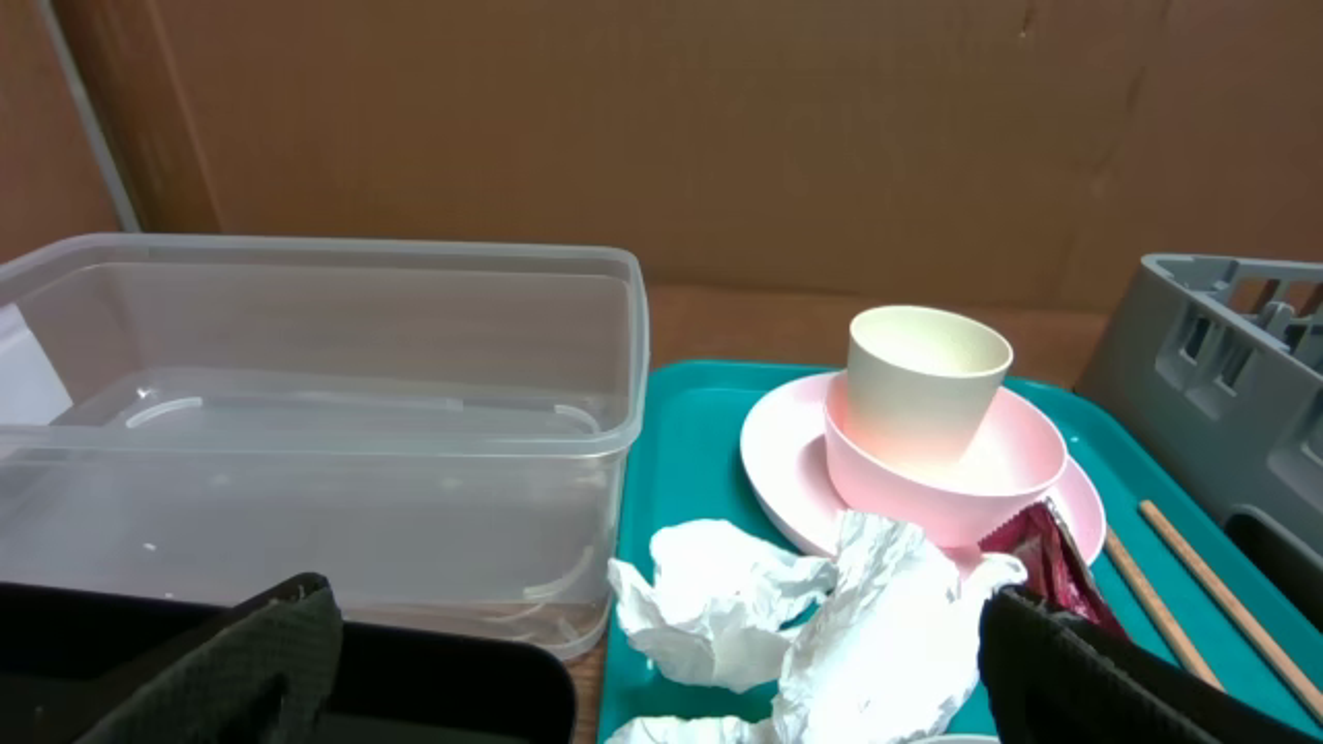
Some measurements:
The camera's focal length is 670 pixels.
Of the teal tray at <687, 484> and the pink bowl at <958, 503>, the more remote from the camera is the teal tray.
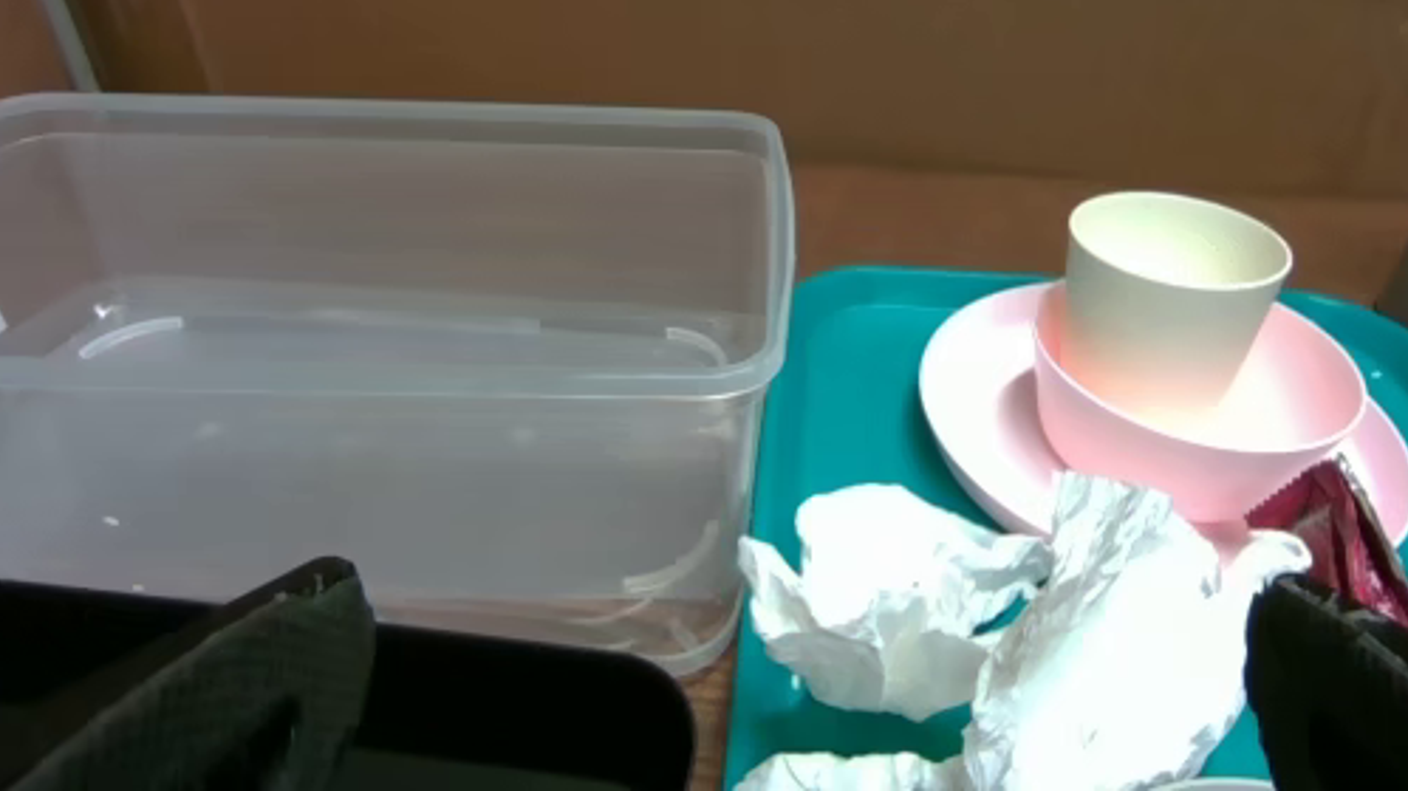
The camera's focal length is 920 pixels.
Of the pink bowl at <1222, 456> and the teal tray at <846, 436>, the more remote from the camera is the teal tray.
